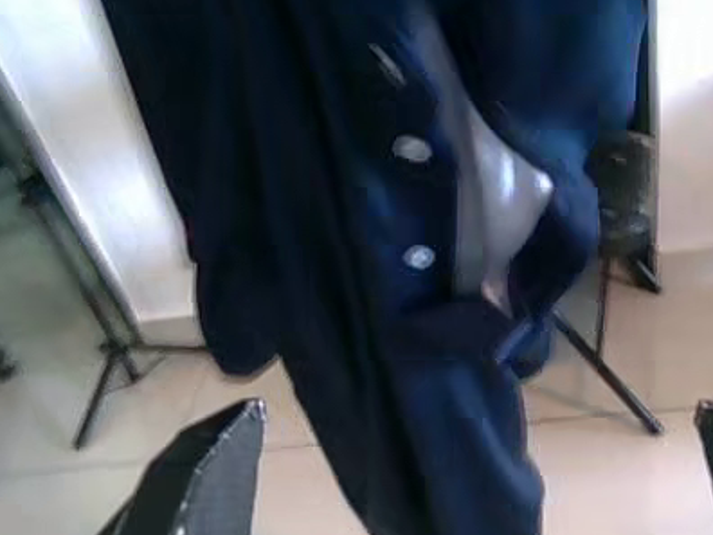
What distance separates point <231, 499> from the camera in inches? A rough figure will do. 4
Looking at this photo, what's the depth of point <222, 442> in inches? A rough figure will do. 4
Report the depth value at point <251, 480>. Report lengths in inches. A rough figure will do. 4
Is it more than 20 inches from the camera to point <636, 400>? Reply YES or NO. YES.
Depth reading at point <215, 514> in inches? A rough figure will do. 3
